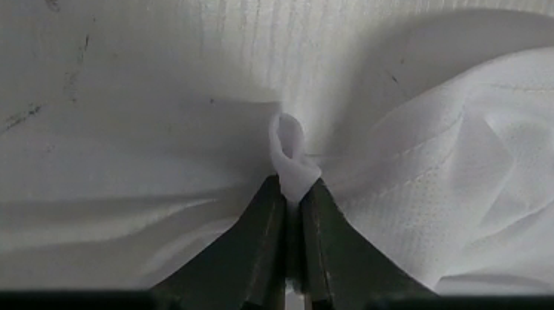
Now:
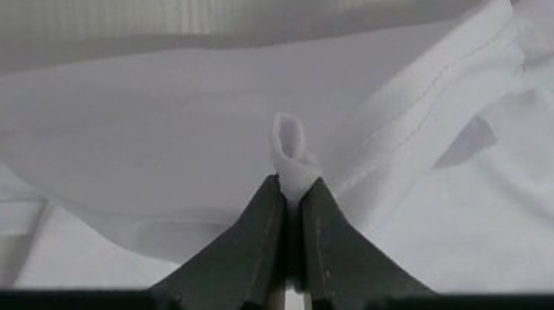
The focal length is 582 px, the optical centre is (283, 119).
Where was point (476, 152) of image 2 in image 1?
out of view
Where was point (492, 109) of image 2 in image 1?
out of view
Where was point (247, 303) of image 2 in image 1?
on the gripper
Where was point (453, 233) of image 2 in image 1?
out of view
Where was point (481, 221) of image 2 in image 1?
out of view
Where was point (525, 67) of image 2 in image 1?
out of view
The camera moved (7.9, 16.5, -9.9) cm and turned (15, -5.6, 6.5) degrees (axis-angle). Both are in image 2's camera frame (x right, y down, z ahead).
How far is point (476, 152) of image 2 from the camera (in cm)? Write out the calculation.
Match in image 1: out of view, so can't triangulate
Estimated depth: about 29.6 cm
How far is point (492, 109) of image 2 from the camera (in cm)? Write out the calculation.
Match in image 1: out of view, so can't triangulate
Estimated depth: about 29.9 cm
